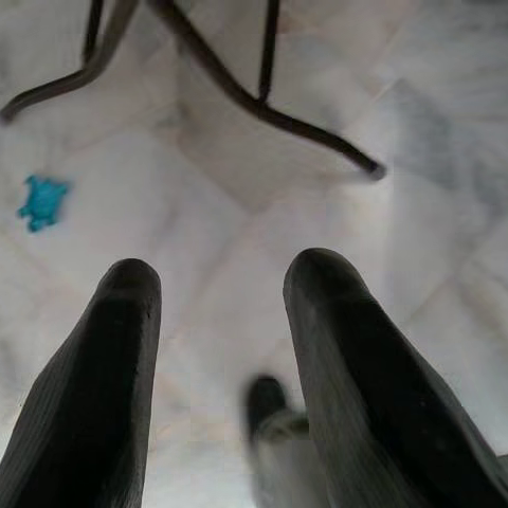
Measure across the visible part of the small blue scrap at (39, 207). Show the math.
Actual span ≈ 9.6 cm
Edges: (32, 232), (49, 177)
Span in pixels = √((49 - 32)² + (232 - 177)²) = 58 px
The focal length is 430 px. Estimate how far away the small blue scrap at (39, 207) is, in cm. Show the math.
Depth = focal length · actual span / span in pixels = 430 · 9.6 / 58 = 71.2 cm
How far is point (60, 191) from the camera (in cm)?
71.4
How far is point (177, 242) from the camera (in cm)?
69.5
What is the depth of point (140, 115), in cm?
73.1
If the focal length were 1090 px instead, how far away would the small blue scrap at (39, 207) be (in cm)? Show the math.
Depth = focal length · actual span / span in pixels = 1090 · 9.6 / 58 = 180.4 cm
